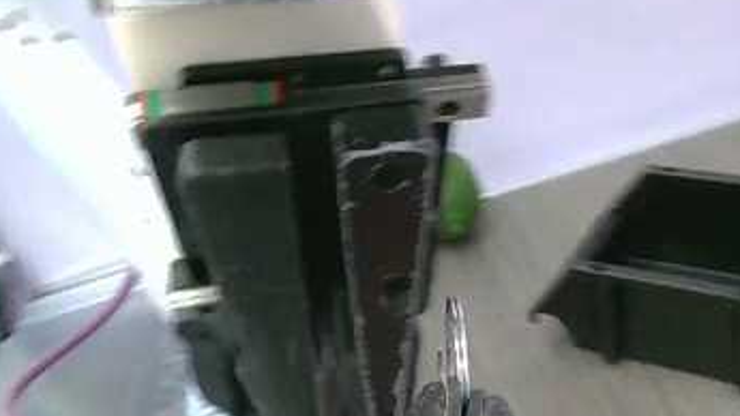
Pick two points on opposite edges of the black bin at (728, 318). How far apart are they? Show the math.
True size ~ 13.1 cm
Opposite edges: (668, 366), (713, 174)
Size in pixels = sqrt((713 - 668)**2 + (366 - 174)**2) = 197 px
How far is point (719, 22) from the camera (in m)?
0.740
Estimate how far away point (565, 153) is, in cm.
76.0
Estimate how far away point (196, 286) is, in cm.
25.0
